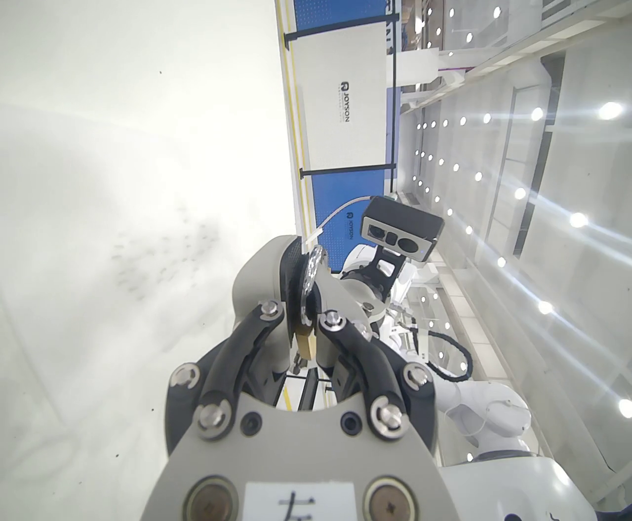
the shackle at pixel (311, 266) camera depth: 11 centimeters
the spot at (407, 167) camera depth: 669 centimeters
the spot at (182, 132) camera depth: 24 centimeters
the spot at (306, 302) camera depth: 11 centimeters
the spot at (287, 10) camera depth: 206 centimeters
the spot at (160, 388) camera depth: 23 centimeters
